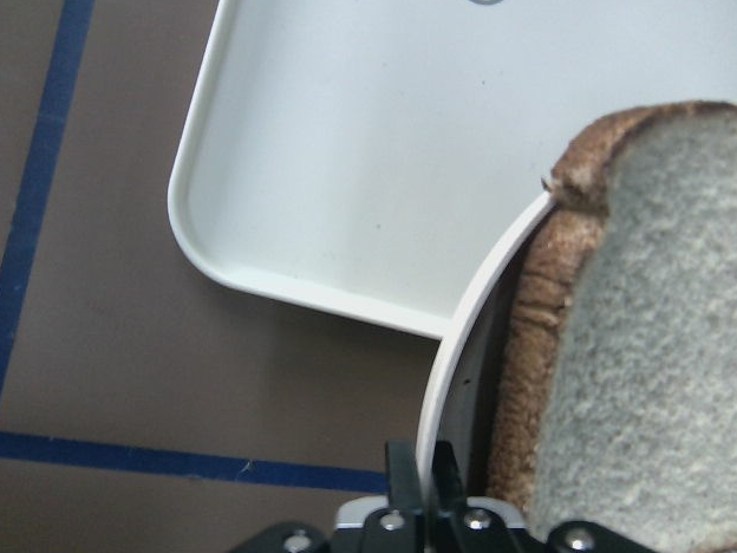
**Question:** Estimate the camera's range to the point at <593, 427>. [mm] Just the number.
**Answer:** 158

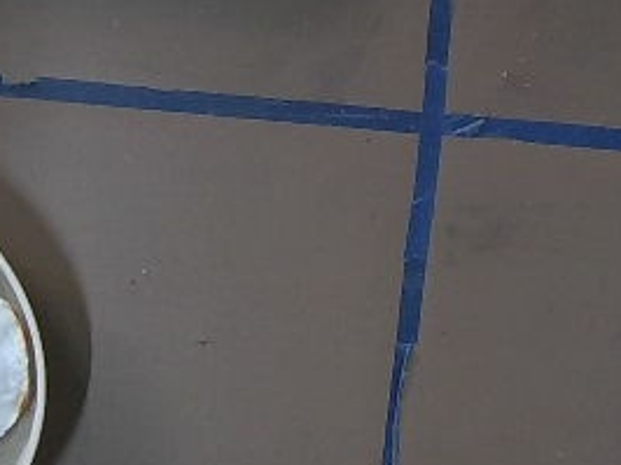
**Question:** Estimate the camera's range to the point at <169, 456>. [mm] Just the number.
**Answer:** 506

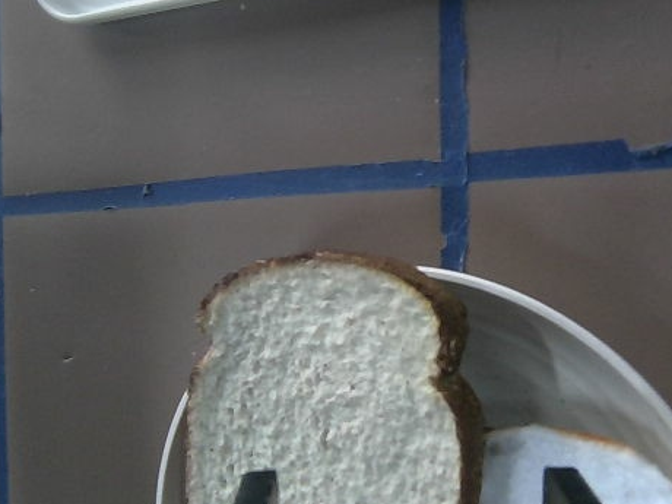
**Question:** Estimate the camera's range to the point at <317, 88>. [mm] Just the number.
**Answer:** 257

